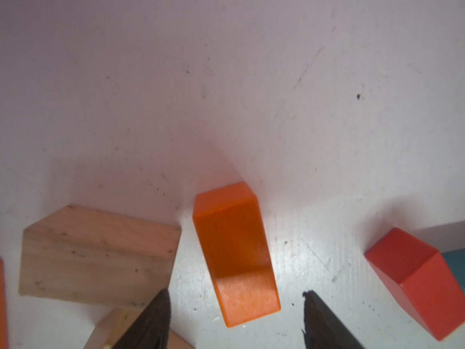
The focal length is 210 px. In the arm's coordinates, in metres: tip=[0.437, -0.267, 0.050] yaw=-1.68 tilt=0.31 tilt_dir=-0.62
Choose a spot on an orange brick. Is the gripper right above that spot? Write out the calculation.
Orange brick: at (236, 256)
Spot straight below the gripper: (232, 291)
Offset right in the image ≈ 0.001 m
Offset up in the image ≈ 0.018 m
Image right, in the arm's axes = (cos(yaw), sin(yaw)) = (cos(-1.68), sin(-1.68)) = (-0.109, -0.994)
Image up, in the arm's axes = (-sin(yaw), cos(yaw)) = (0.994, -0.109)
Move = offset right × image right + offset up × image up = 0.001 × (-0.109, -0.994) + 0.018 × (0.994, -0.109) = (0.018, -0.003) m
Goal = tip + move = (0.437, -0.267) + (0.018, -0.003) = (0.455, -0.270) m
Length of the move = √(0.018² + (-0.003)²) = 0.018 m
Lined up (within 0.02 m)? 0.018 < 0.02, so yes
